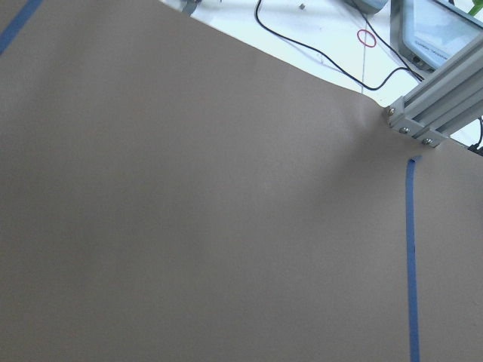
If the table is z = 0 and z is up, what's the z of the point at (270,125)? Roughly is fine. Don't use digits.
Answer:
zero millimetres
